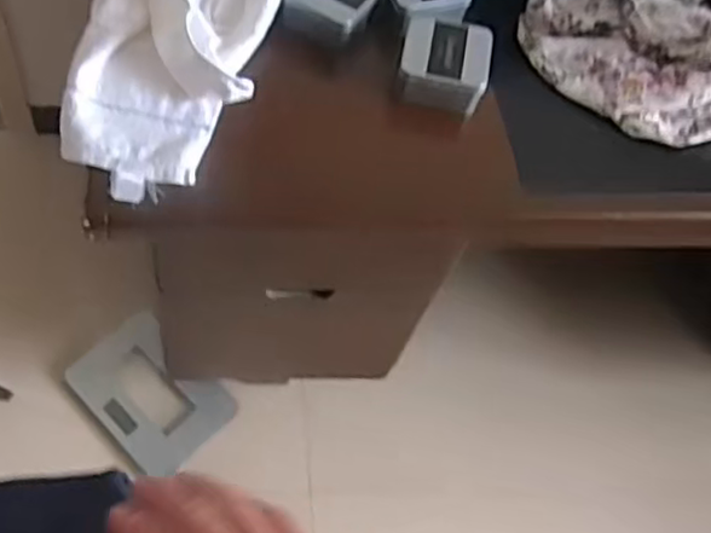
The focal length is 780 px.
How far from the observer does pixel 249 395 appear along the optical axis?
1.478 metres

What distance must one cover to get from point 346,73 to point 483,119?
0.161 metres

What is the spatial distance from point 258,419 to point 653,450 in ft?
2.798

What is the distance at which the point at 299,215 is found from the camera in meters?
0.982

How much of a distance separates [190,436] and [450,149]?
2.644 feet

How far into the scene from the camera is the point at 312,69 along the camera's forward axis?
897 millimetres

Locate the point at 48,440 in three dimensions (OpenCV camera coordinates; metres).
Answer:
(-0.555, 0.314, 1.336)

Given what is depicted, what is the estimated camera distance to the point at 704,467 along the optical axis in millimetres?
1758

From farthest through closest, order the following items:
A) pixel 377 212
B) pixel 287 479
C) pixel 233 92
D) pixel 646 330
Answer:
pixel 646 330, pixel 287 479, pixel 377 212, pixel 233 92

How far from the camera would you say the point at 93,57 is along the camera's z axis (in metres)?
0.791

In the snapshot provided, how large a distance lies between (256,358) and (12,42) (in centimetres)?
82.1

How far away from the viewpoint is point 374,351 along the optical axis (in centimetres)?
122.0

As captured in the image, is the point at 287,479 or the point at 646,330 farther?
the point at 646,330

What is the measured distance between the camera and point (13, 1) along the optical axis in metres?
1.347

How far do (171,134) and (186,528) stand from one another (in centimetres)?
49.5

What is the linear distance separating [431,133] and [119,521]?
2.001 ft

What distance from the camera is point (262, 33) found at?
82.7 cm

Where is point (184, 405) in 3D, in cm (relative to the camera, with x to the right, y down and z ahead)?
(-33.2, 26.2, 145.1)

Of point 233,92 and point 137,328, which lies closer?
point 233,92

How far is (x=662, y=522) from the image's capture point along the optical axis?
1.816 meters

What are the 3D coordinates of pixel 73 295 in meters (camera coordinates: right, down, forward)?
(-0.669, 0.070, 1.741)

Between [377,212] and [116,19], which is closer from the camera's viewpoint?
[116,19]

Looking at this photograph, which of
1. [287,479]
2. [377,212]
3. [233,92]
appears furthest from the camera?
[287,479]
